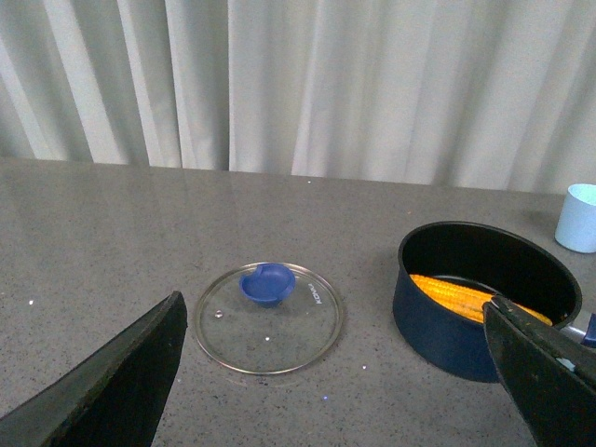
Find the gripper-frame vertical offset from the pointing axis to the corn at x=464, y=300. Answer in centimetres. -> down by 19.7 cm
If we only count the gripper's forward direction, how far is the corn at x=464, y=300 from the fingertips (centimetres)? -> about 23.1 cm
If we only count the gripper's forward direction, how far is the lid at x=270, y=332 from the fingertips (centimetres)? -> about 21.6 cm
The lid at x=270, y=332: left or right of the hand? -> left
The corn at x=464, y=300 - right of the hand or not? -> yes
